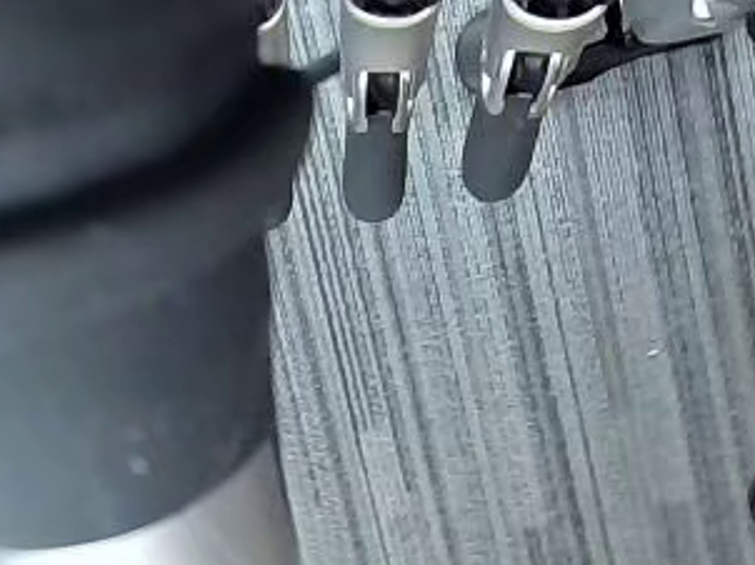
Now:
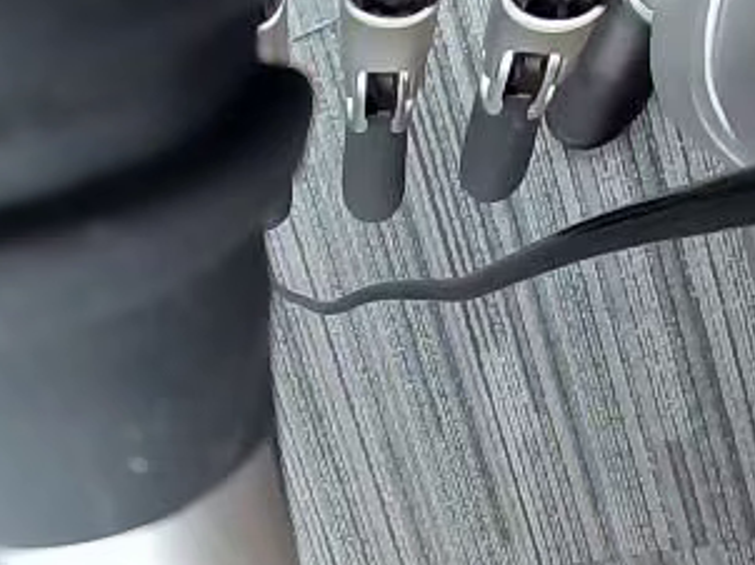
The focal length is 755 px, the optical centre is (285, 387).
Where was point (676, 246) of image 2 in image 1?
[538, 348]
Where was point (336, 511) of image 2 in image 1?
out of view
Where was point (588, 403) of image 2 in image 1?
[455, 487]
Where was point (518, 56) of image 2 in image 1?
on the gripper
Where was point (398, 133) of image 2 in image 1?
on the gripper
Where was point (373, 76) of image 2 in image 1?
on the gripper
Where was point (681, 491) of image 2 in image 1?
out of view
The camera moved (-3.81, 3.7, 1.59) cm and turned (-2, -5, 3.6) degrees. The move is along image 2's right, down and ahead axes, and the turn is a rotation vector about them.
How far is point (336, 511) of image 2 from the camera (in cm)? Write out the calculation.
Match in image 1: out of view, so can't triangulate
Depth by eye ≈ 65.5 cm
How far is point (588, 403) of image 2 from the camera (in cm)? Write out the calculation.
Match in image 1: (455, 487)
Lens distortion: small
Without the rotation = (455, 487) rotated by (2, 5, -3.6) degrees = (530, 449)
Shift in x = 530 - 588 = -58 px
Pixels from centre = 530 - 285 = 245 px
Depth = (focal length * move right - pixels from centre * move ahead) / shift = (755 * (-3.81) - 245 * 1.59) / (-58) = (-2876.55 - 389.55) / (-58) = -3266.1 / (-58) = 56.3 cm
